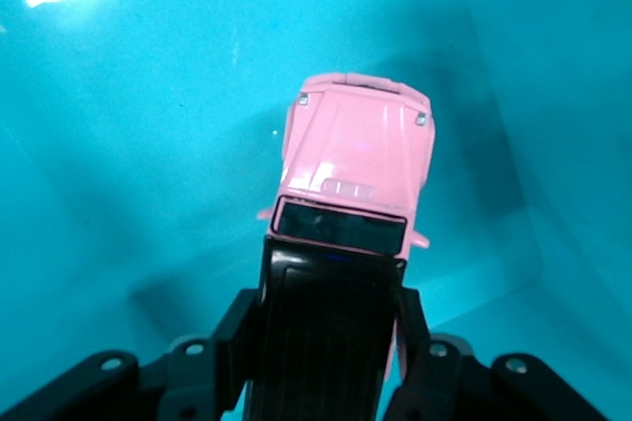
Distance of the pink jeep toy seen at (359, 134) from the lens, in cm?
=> 13.6 centimeters
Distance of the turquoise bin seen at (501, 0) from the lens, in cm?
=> 17.8 centimeters
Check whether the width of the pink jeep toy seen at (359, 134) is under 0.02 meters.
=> Nope
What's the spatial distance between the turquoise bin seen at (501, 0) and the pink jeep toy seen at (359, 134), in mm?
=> 92 millimeters
